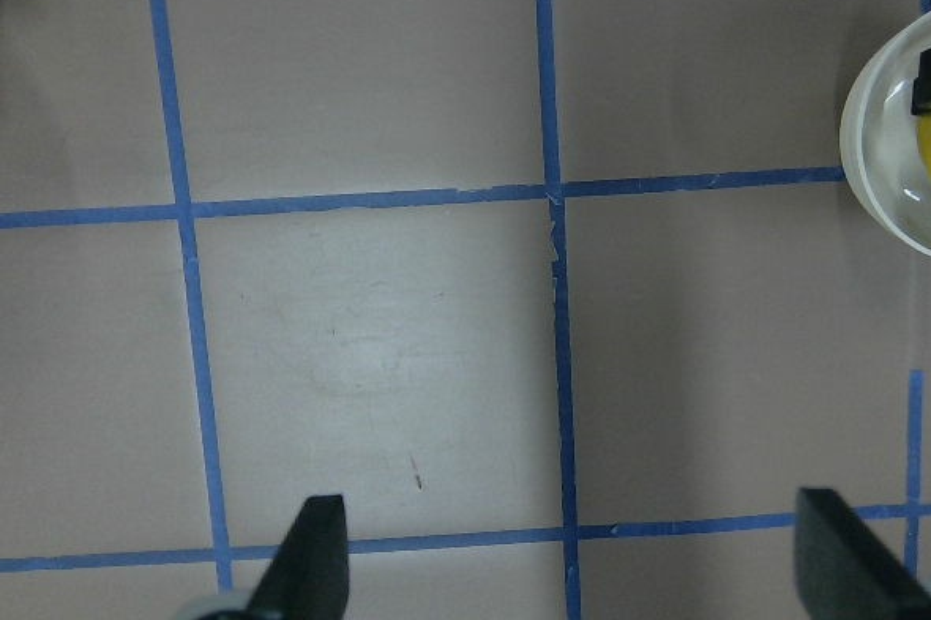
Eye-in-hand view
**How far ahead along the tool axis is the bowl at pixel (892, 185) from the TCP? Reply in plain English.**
Something like 33.0 cm.

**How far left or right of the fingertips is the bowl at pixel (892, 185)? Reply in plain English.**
I'd say 23.6 cm right.

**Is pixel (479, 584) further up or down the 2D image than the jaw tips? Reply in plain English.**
In the 2D image, pixel (479, 584) appears further down.

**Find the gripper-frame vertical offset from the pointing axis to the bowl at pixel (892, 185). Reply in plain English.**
You'd move 6.0 cm up.

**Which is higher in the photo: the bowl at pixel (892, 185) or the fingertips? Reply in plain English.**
The bowl at pixel (892, 185) is higher in the photo.

